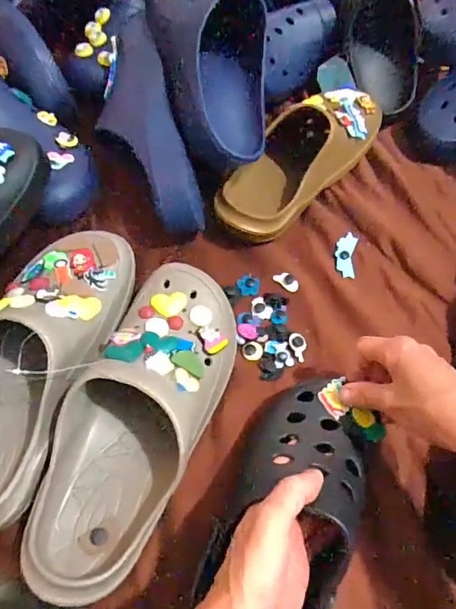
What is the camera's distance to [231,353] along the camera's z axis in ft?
1.396

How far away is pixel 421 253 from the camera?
0.549 metres

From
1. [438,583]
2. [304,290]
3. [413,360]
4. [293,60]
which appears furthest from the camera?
[293,60]

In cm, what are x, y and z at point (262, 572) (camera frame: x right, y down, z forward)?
(2.0, 16.1, 26.7)

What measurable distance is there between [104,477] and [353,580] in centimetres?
22.7

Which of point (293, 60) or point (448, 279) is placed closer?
point (448, 279)

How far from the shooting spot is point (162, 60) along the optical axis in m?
0.513

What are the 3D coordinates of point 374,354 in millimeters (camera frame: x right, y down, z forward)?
(121, 41, 365)

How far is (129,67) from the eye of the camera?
0.527m

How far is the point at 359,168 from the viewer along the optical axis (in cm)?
61.5

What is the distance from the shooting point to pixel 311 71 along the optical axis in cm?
64.2

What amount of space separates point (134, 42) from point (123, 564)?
0.542 meters

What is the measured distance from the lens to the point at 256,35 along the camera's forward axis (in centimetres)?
49.4

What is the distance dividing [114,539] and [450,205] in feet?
1.798

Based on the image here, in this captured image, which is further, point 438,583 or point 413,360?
point 438,583

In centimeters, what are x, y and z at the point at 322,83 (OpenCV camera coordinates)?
(13.9, -32.5, 65.3)

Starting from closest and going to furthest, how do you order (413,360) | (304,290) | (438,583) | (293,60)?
(413,360), (438,583), (304,290), (293,60)

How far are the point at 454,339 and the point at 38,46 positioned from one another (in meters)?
0.606

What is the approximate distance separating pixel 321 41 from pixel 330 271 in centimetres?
34.3

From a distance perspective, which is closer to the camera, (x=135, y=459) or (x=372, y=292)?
(x=135, y=459)

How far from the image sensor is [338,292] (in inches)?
20.15

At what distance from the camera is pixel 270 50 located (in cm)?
59.8

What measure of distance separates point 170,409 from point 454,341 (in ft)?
1.088
